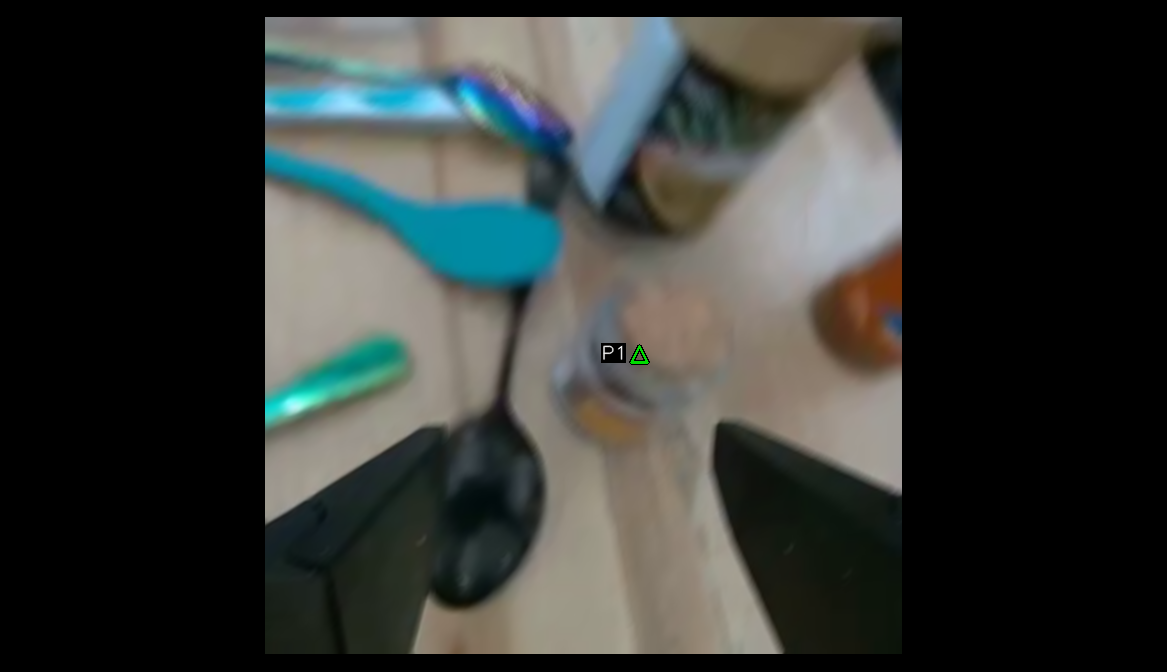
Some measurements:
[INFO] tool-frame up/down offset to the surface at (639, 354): up: 0.4 centimetres
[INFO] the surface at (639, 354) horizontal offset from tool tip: right: 1.9 centimetres
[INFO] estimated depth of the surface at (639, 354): 14.3 centimetres
